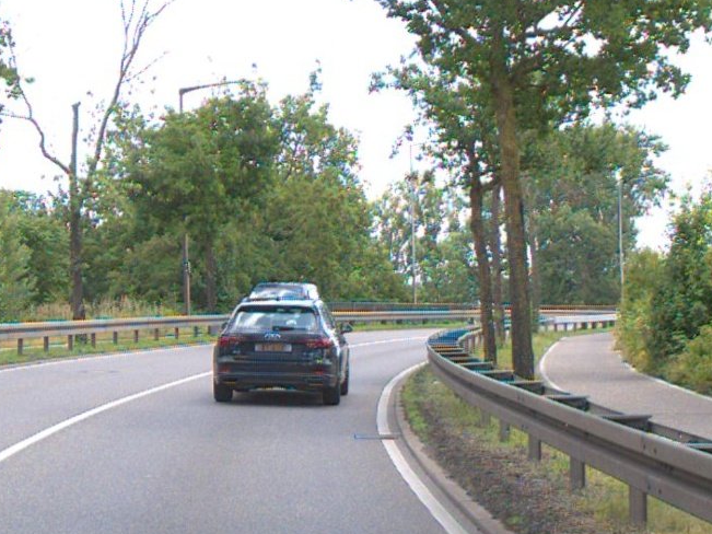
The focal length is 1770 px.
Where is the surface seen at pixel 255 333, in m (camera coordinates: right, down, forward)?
(-1.35, 0.84, 23.57)

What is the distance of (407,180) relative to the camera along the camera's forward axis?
107 feet

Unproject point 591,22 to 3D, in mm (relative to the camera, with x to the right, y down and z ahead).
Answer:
(2910, -2901, 22447)

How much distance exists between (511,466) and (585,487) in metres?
1.31

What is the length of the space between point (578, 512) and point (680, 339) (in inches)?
685

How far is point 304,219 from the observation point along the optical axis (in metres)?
72.8

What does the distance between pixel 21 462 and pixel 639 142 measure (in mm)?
18782

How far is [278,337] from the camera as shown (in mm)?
23607

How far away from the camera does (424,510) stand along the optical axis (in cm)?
1267

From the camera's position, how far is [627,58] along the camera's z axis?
21.6 meters

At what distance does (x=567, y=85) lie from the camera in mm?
22628

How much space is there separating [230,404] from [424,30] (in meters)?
5.74

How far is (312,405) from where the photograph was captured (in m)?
24.5

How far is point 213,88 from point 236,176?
10.1 ft

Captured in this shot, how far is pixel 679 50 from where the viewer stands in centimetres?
2127

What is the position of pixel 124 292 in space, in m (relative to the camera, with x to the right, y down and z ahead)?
(-9.55, 1.00, 72.10)

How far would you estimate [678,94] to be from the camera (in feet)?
71.3
